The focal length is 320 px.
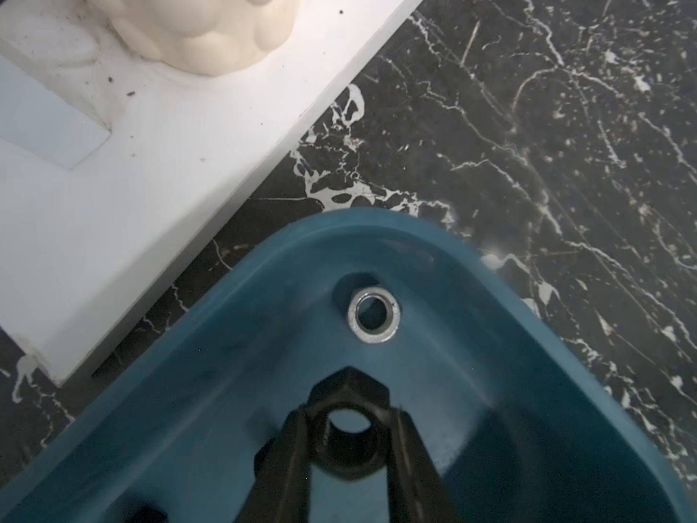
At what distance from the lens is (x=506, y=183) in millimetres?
167

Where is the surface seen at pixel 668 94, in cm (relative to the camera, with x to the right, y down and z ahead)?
(17.7, -8.7, 17.3)

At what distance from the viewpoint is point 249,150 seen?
0.153 m

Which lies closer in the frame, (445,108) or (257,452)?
(257,452)

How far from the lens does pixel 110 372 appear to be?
6.17 inches

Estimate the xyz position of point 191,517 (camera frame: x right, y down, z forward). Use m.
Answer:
(-0.068, 0.104, 0.148)

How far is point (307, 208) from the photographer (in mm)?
165

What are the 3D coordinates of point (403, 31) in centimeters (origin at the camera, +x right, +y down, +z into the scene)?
(3.1, -12.0, 17.4)

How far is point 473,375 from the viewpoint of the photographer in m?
0.155

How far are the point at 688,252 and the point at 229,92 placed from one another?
24.4 centimetres

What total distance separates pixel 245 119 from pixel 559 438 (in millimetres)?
184

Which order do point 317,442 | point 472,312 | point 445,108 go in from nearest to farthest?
1. point 317,442
2. point 472,312
3. point 445,108

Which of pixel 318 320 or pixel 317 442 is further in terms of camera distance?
pixel 318 320

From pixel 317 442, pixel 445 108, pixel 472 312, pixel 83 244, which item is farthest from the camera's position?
pixel 445 108

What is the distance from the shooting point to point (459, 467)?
15.1 cm

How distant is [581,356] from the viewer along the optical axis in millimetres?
160

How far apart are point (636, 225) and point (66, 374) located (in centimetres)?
27.7

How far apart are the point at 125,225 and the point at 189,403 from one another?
0.080 meters

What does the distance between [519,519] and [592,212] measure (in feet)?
0.461

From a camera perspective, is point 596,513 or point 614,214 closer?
point 596,513

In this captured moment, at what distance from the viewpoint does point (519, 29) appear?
0.175 metres

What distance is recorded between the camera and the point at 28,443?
15.3 cm

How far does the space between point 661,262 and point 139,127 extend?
0.266m
